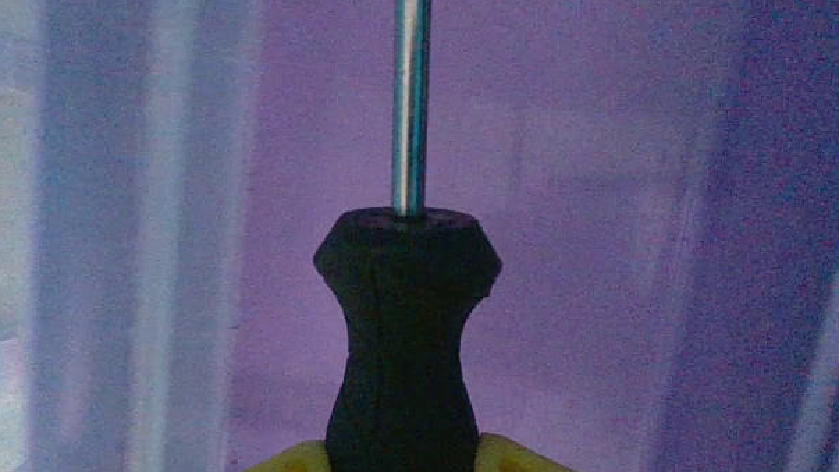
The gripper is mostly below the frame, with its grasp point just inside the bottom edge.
The gap from the gripper tips to the green-and-black screwdriver at pixel column 404, row 348 is around 1.1 inches.
